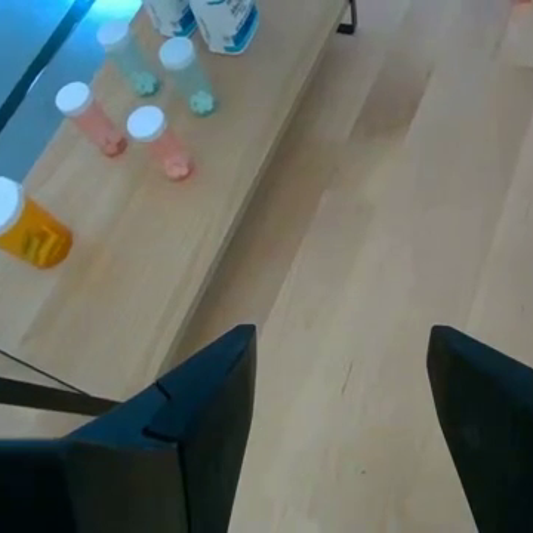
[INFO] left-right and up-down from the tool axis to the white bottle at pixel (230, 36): 2.7 in left / 4.1 in up
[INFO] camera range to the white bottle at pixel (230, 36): 15.7 in
